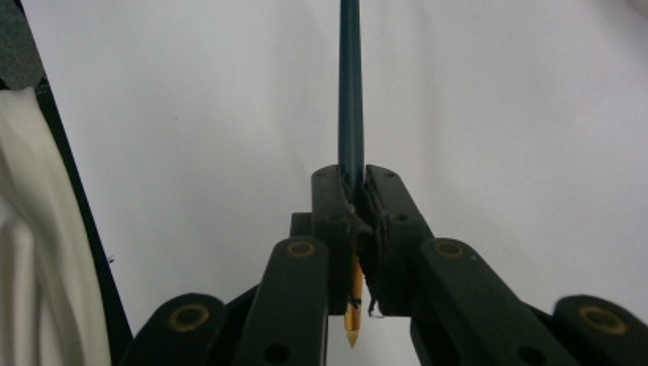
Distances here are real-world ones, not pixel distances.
dist the point at [304, 87] to the point at [86, 213]:
0.195 m
the point at [322, 227] camera depth:
0.075 m
the point at [579, 87] camera distance:
0.171 m
nearer to lens (the point at [30, 314] / the point at [75, 173]):
The point at [30, 314]
camera range to the point at [86, 213]:
0.252 m
the point at [83, 135] depth:
0.183 m
the point at [304, 87] depth value:
0.179 m
